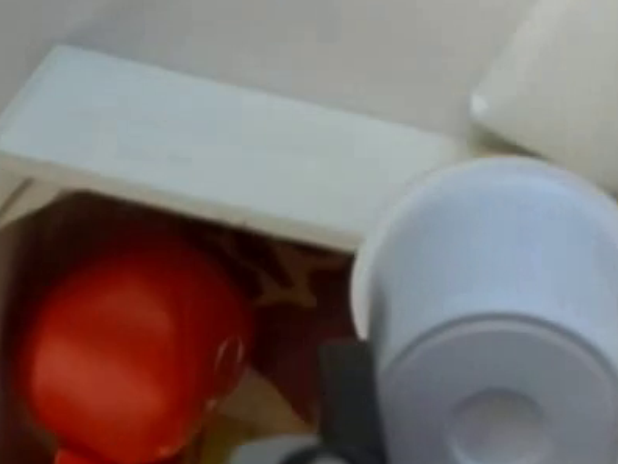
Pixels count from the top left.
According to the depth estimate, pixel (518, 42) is 0.27 m from the camera.
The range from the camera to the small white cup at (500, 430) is 0.16 m.
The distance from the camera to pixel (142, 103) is 0.26 m.
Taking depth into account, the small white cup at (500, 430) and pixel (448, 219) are 0.04 m apart.
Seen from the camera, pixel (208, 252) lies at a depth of 0.28 m.
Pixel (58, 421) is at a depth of 0.27 m.
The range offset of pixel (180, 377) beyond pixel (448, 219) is 0.08 m.
